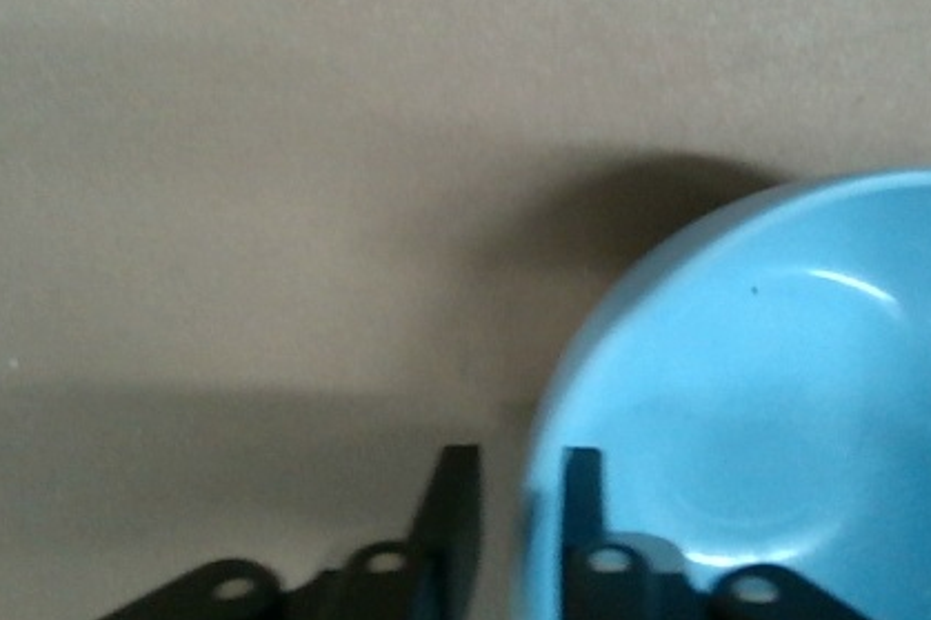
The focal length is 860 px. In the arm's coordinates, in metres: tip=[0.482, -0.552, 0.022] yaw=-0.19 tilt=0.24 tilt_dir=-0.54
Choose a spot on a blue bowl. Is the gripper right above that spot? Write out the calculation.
Blue bowl: at (921, 418)
Spot straight below the gripper: (519, 532)
Gap right in the picture ≈ 0.091 m
Gap up in the picture ≈ 0.010 m
Picture right, in the arm's axes = (cos(yaw), sin(yaw)) = (cos(-0.19), sin(-0.19)) = (0.982, -0.189)
Picture up, in the arm's axes = (-sin(yaw), cos(yaw)) = (0.189, 0.982)
Move = gap right · picture right + gap up · picture up = 0.091 · (0.982, -0.189) + 0.010 · (0.189, 0.982) = (0.091, -0.007) m
Goal = tip + move = (0.482, -0.552) + (0.091, -0.007) = (0.573, -0.559) m
Distance to move = √(0.091² + (-0.007)²) = 0.091 m
Lined up (within 0.02 m)? 0.091 ≥ 0.02, so no
